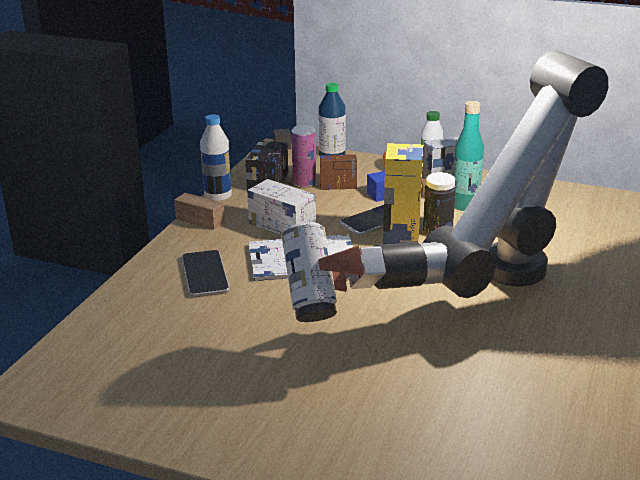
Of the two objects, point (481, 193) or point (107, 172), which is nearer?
point (481, 193)

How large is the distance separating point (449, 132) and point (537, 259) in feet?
2.443

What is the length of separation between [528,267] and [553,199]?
0.371 meters

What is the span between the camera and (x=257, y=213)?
190.8 cm

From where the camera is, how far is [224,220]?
1.941 meters

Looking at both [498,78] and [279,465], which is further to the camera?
[498,78]

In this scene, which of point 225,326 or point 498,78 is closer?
point 225,326

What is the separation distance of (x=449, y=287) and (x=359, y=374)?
8.60 inches

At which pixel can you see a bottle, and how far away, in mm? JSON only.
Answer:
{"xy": [332, 122], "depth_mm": 2175}

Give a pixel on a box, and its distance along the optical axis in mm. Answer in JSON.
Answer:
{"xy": [279, 206], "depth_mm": 1861}

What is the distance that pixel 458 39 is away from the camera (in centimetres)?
227.9

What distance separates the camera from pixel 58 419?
4.575ft

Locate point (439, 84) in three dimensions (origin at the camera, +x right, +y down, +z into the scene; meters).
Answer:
(0.302, -0.392, 2.350)

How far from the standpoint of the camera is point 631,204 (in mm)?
1999

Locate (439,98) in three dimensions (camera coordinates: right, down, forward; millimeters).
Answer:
(304, -360, 2367)

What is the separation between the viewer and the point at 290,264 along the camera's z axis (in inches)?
59.07

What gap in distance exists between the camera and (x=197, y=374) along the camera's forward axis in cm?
148.8

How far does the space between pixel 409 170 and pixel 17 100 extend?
1.796 metres

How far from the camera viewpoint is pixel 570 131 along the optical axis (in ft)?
5.339
